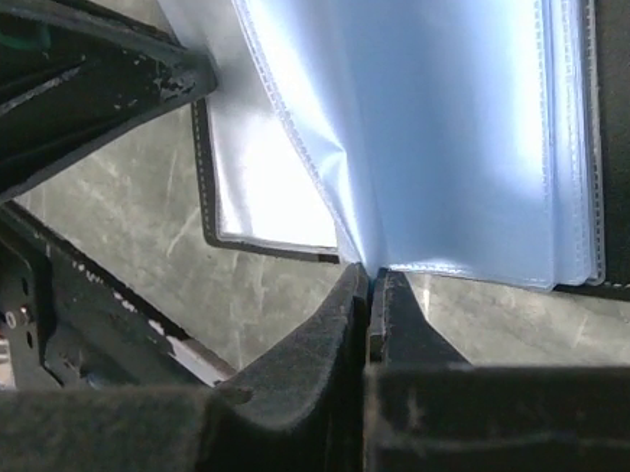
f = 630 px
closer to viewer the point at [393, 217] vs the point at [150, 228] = The point at [393, 217].
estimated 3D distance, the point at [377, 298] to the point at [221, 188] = 12.0 centimeters.
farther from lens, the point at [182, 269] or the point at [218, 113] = The point at [182, 269].
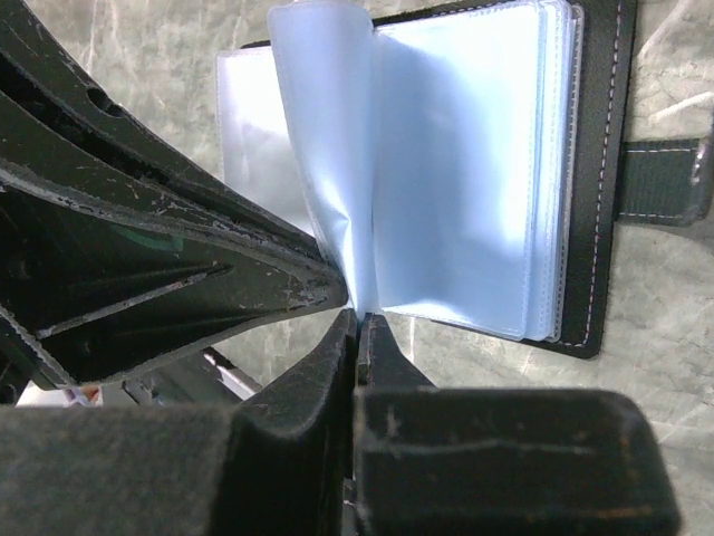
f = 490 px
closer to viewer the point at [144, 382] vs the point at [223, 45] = The point at [223, 45].
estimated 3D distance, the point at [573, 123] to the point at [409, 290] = 7.3 centimeters.
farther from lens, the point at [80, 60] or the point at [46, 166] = The point at [80, 60].
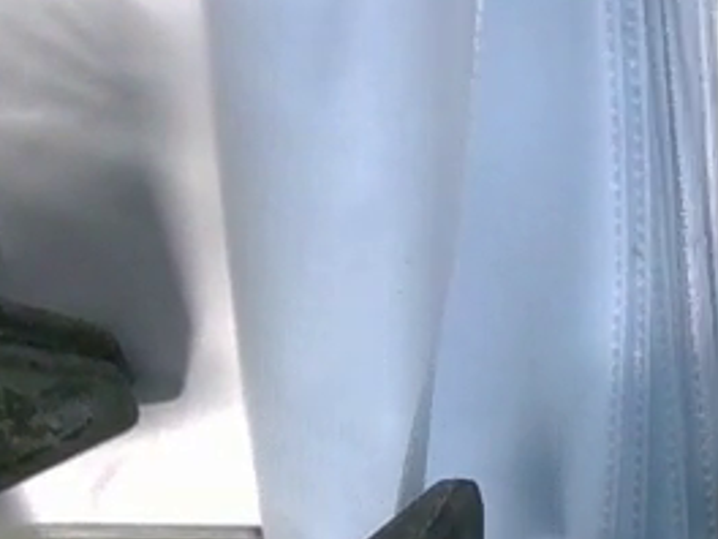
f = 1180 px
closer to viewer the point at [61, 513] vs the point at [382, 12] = The point at [382, 12].
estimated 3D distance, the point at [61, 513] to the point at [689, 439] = 12.1 centimeters.
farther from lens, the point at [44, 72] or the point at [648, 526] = The point at [44, 72].
